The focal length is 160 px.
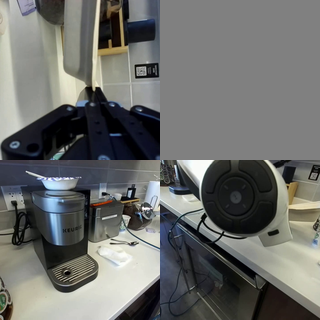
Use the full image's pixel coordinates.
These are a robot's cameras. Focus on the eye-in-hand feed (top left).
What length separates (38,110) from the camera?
34.9 centimetres

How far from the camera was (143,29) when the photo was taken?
538 mm

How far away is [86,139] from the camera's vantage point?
0.089 meters

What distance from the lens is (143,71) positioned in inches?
24.34

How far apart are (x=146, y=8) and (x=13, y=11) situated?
0.487m

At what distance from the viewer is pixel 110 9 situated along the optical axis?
458 millimetres

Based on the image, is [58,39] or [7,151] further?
[58,39]

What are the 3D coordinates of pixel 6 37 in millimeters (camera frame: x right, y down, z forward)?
(-123, -71, 260)

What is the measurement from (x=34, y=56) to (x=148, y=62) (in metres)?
0.433

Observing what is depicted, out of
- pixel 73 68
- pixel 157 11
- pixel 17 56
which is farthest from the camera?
pixel 157 11

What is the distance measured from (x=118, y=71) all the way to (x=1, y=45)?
1.509ft

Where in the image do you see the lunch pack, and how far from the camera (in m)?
(78,44), 0.162 m

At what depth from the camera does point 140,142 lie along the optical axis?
83 millimetres

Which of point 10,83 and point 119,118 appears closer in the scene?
point 119,118

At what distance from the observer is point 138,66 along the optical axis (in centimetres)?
61.7

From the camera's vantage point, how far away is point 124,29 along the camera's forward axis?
490 millimetres

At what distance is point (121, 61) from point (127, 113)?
0.523 meters

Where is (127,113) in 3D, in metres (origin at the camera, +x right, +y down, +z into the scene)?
(0.033, 0.023, 0.117)
